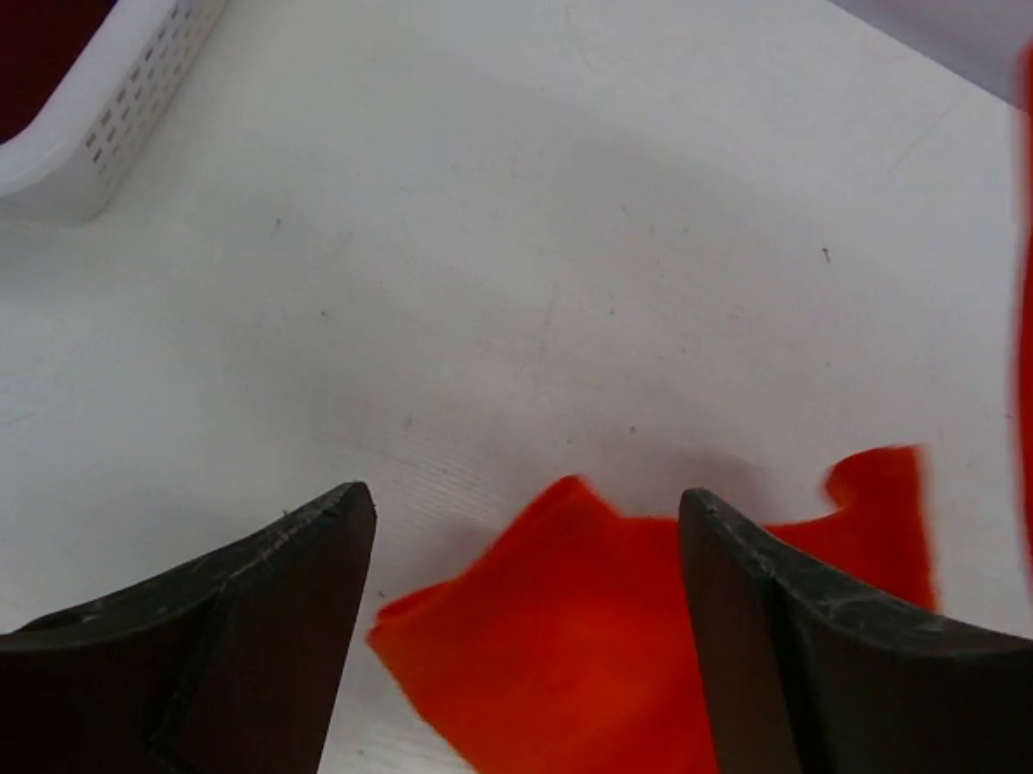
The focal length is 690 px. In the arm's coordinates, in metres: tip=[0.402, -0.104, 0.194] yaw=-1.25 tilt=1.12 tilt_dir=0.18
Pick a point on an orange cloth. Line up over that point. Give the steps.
Orange cloth: at (549, 663)
Going straight down, the gripper lands at: (429, 540)
Offset right in the image ≈ 0.056 m
Offset up in the image ≈ -0.054 m
Image right, in the arm's axes = (cos(yaw), sin(yaw)) = (cos(-1.25), sin(-1.25)) = (0.315, -0.949)
Image up, in the arm's axes = (-sin(yaw), cos(yaw)) = (0.949, 0.315)
Move = offset right × image right + offset up × image up = 0.056 × (0.315, -0.949) + (-0.054) × (0.949, 0.315) = (-0.034, -0.070) m
Target = tip + move = (0.402, -0.104) + (-0.034, -0.070) = (0.368, -0.174) m
Distance to move = √((-0.034)² + (-0.070)²) = 0.078 m
Lined up already (within 0.02 m)? 0.078 ≥ 0.02, so no
